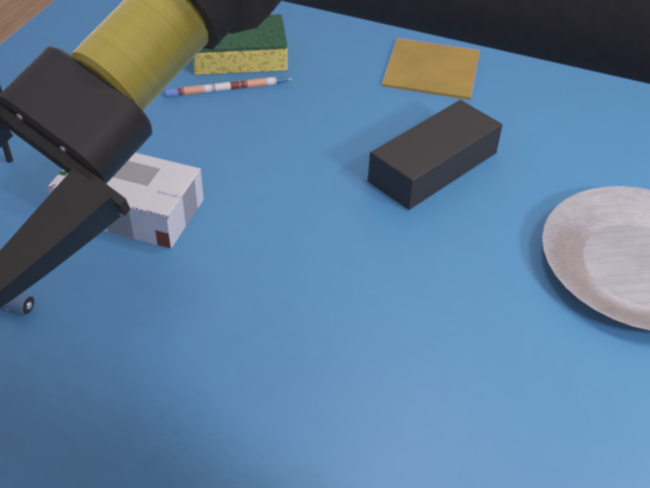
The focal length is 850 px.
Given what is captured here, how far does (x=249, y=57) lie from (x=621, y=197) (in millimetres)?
448

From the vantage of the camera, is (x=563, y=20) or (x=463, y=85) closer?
(x=563, y=20)

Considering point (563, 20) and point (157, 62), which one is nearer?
point (563, 20)

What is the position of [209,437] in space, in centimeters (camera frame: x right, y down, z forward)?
(-9.0, 14.9, 65.8)

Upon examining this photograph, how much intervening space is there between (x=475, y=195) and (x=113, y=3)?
569mm

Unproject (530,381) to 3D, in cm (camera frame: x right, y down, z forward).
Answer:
(17.0, 11.4, 70.4)

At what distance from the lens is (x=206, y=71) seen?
1.005m

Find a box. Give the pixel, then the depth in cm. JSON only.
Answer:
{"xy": [433, 154], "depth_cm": 85.1}

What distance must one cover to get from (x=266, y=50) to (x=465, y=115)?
25.6cm

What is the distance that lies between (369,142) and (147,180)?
252mm

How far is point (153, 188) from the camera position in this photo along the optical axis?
0.800 m

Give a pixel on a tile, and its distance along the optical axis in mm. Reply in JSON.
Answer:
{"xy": [431, 68], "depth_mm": 1026}

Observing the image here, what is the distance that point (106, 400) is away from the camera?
68.0 cm

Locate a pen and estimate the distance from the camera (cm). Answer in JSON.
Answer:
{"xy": [224, 86], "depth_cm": 98.2}

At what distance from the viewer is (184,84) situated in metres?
0.994

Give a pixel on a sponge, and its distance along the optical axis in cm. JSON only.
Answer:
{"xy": [247, 50], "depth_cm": 99.5}

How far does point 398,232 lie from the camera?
0.827 metres

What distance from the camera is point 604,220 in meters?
0.837

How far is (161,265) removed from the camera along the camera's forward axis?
0.787m

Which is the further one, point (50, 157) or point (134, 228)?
point (134, 228)

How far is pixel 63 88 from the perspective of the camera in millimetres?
506
